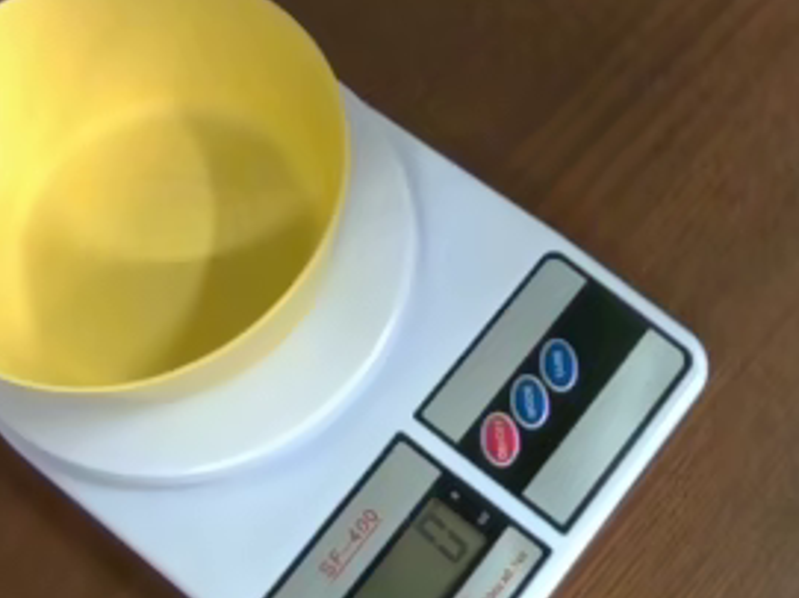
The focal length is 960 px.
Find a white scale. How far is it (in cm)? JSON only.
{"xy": [370, 499], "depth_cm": 27.5}
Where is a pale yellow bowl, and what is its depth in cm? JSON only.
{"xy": [119, 151], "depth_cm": 28.6}
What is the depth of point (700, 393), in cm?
30.3
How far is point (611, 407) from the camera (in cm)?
28.5
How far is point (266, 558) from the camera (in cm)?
27.0
